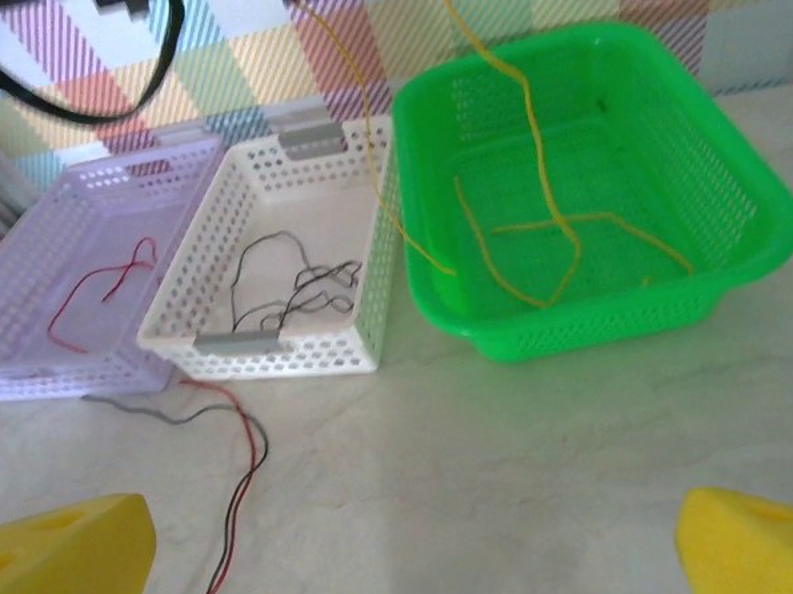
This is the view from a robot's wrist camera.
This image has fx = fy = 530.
**Question:** Moving right, would the white basket at [284, 357] be retreating from the gripper?
a. No b. Yes
**Answer:** a. No

**Question:** The white basket at [284, 357] is fixed in place; which horizontal direction should the green basket at [771, 213] be shifted to reach it?
a. left b. right
**Answer:** a. left

**Question:** Toward the green basket at [771, 213], does the white basket at [284, 357] need to move up or down in the image?
a. up b. down
**Answer:** a. up

